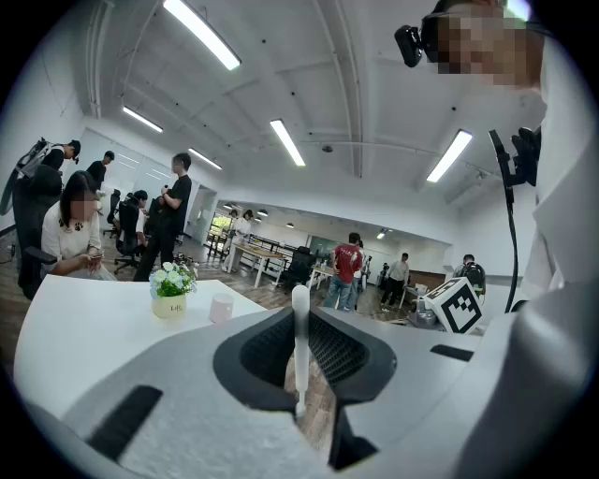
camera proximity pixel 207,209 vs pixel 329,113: pixel 329,113
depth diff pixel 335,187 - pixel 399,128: 1.90 m
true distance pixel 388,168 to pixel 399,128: 1.24 m
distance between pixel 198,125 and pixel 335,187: 4.54 m
